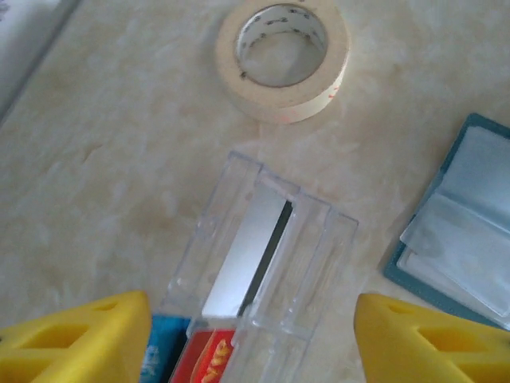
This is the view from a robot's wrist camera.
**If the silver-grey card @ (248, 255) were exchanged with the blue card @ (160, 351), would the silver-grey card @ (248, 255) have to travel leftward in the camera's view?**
yes

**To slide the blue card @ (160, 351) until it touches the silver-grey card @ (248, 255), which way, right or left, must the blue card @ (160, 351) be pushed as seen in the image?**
right

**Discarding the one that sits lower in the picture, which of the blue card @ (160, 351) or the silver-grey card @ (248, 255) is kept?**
the silver-grey card

